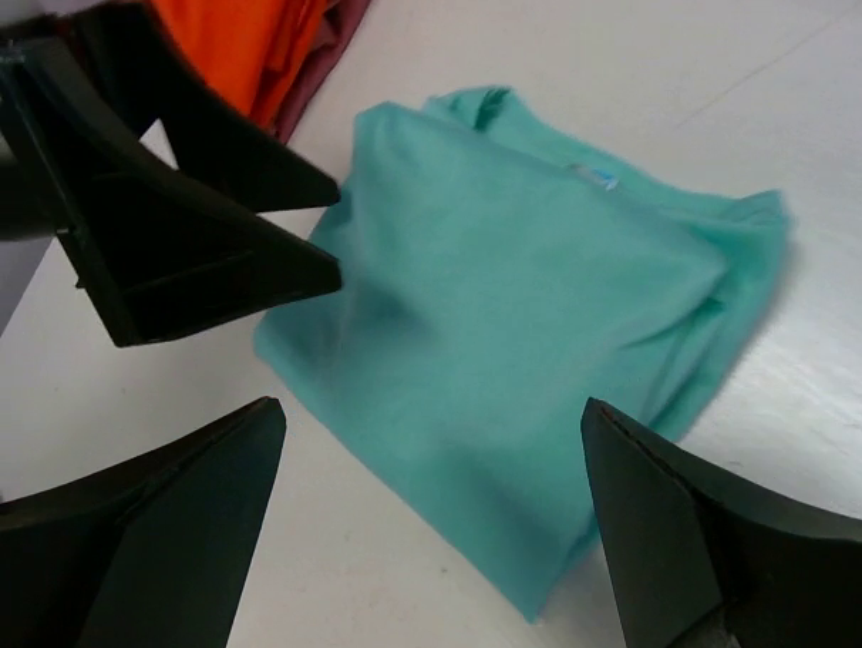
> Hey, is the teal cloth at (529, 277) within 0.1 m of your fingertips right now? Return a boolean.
false
